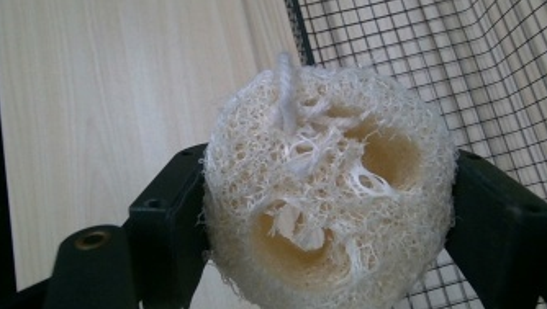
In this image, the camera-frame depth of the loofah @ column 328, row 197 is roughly 76 millimeters.
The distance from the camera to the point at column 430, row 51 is 273 millimeters.
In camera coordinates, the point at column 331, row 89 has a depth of 79 millimeters.
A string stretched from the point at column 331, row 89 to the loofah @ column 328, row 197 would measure 24 millimeters.
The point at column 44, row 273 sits 269 millimeters from the camera.
